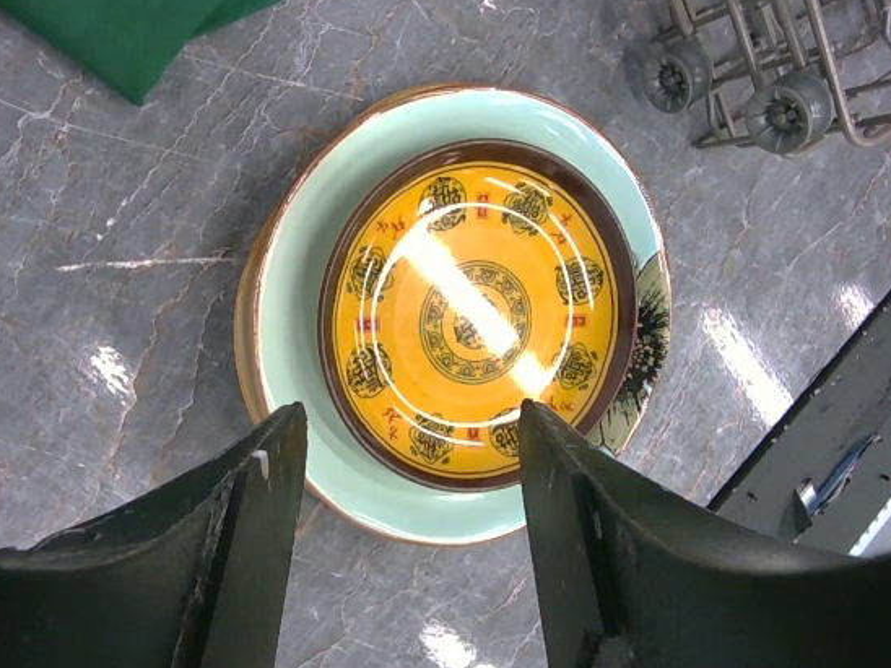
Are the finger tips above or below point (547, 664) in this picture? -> above
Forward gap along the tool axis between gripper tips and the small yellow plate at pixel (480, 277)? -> 11.9 cm
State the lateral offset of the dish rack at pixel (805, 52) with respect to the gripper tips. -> right by 16.1 cm
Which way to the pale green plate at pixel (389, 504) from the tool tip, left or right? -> left
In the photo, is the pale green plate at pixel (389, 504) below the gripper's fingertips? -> yes
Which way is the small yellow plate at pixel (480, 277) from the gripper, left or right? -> right
